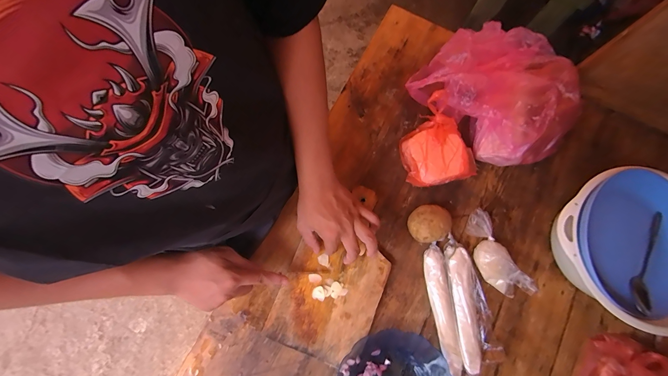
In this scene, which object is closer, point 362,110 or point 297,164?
point 297,164

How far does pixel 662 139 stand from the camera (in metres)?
0.55

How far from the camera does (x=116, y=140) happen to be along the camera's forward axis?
18.1 centimetres

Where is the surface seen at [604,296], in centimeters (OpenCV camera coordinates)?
(39.2, 15.7, 40.9)

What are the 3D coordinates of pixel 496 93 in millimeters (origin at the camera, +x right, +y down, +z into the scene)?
(278, -162, 484)

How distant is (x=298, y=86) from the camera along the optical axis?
358 millimetres

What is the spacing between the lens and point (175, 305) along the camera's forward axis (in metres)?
1.17

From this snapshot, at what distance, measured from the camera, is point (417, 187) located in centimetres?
54.0

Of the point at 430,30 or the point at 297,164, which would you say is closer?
the point at 297,164

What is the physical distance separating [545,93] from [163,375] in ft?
4.98

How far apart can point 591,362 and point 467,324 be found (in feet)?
0.70

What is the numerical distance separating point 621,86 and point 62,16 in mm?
789

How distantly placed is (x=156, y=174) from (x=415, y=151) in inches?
16.38

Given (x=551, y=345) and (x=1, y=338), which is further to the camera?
(x=1, y=338)

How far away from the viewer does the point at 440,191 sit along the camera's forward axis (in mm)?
545

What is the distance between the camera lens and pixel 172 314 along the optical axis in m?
1.18

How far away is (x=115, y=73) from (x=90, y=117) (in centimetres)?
2.9

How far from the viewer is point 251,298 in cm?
48.8

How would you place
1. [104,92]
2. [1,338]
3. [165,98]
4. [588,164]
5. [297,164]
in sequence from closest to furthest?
1. [104,92]
2. [165,98]
3. [297,164]
4. [588,164]
5. [1,338]

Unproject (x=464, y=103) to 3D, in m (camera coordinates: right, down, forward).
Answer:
(0.223, -0.145, 0.483)

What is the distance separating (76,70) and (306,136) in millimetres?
262

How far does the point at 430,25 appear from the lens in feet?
2.01

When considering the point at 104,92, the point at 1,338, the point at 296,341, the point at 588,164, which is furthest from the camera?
the point at 1,338
